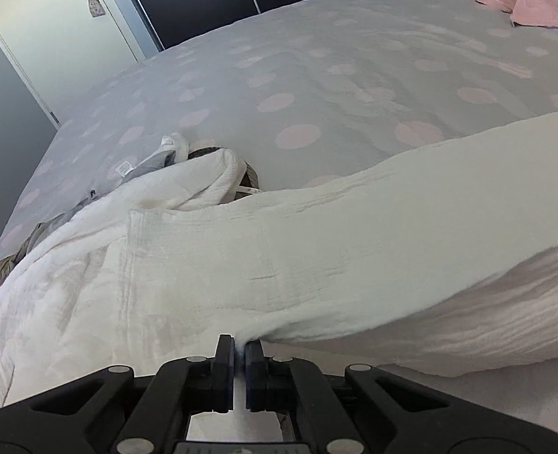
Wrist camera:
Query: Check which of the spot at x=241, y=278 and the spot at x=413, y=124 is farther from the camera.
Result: spot at x=413, y=124
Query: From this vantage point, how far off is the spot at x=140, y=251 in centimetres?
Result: 34.2
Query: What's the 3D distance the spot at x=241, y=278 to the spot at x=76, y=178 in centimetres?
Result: 61.0
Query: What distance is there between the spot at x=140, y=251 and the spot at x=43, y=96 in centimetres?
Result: 256.6
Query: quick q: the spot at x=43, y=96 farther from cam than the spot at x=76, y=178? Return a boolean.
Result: True
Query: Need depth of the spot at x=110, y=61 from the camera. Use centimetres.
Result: 208.1
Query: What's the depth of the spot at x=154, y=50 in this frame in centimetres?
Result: 210.6
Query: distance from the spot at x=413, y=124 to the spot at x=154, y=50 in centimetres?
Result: 216.6
